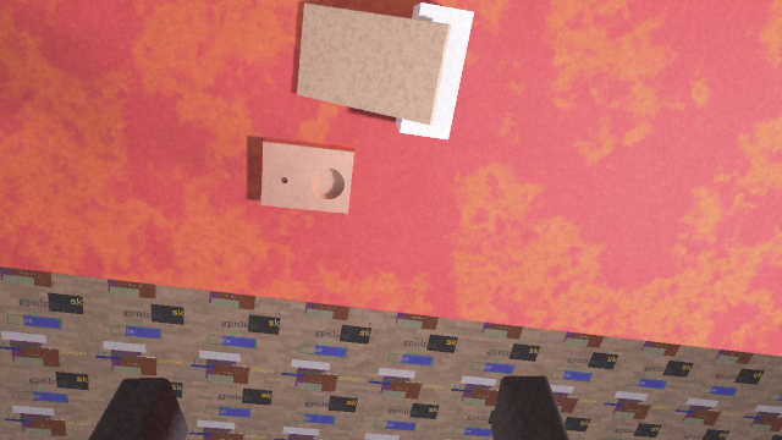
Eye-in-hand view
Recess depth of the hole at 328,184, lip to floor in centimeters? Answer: 1.0 cm.
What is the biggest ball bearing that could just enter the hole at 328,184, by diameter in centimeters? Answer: 2.8 cm.
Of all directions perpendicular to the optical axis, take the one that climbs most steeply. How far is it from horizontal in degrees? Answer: 22 deg.
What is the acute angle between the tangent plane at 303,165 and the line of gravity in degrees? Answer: 90 deg.
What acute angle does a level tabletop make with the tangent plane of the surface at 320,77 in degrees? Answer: 28 deg.
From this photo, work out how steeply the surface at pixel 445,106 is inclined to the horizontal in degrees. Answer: 0 deg.
